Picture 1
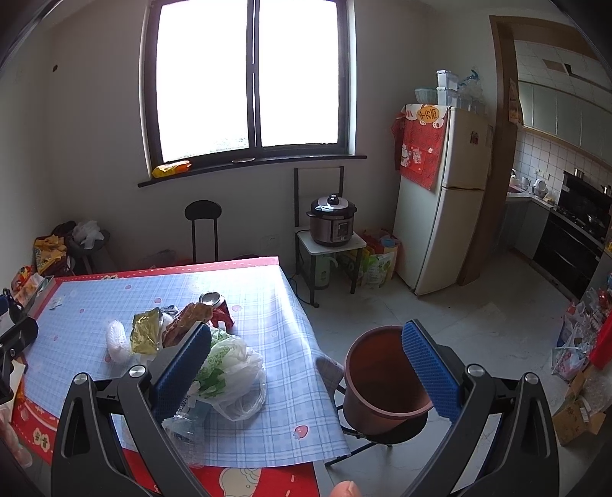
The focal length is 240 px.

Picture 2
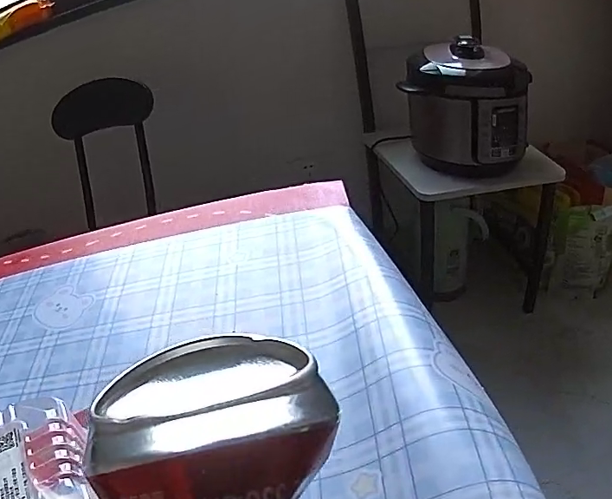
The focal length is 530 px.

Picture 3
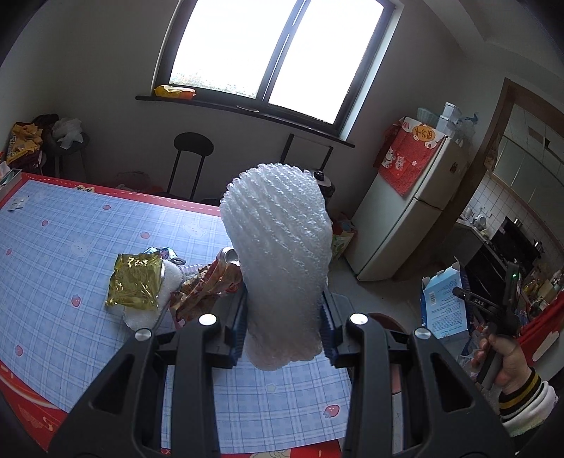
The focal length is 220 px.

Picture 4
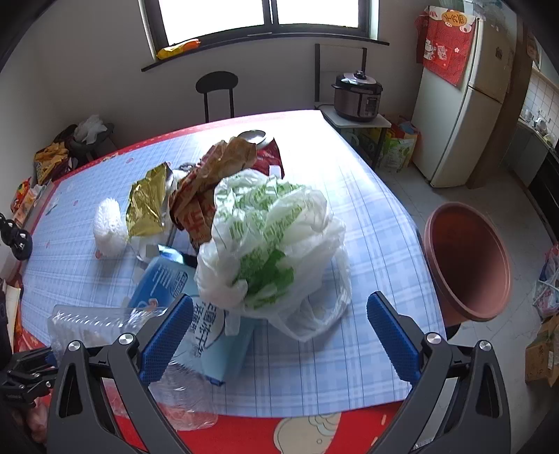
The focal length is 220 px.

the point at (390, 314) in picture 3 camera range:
5 ft.
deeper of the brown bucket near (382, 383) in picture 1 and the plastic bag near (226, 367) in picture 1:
The brown bucket.
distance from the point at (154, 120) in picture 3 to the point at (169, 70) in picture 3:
1 ft.
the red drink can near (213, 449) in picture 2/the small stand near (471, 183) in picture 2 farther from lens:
The small stand.
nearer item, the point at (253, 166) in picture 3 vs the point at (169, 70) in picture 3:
The point at (169, 70) in picture 3.
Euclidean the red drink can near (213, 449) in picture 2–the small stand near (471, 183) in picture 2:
4 ft.
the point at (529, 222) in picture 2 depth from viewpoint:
4 ft.
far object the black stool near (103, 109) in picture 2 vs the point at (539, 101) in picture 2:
The point at (539, 101) in picture 2.
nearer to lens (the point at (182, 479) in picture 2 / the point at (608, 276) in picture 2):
The point at (182, 479) in picture 2.
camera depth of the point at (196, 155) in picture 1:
4 ft.
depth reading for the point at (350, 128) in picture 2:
5 ft.
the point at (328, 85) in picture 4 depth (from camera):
4 ft.
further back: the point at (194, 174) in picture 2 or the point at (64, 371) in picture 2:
The point at (194, 174) in picture 2.
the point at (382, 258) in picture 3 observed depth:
5 ft.
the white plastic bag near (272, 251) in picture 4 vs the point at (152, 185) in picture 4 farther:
The point at (152, 185) in picture 4.
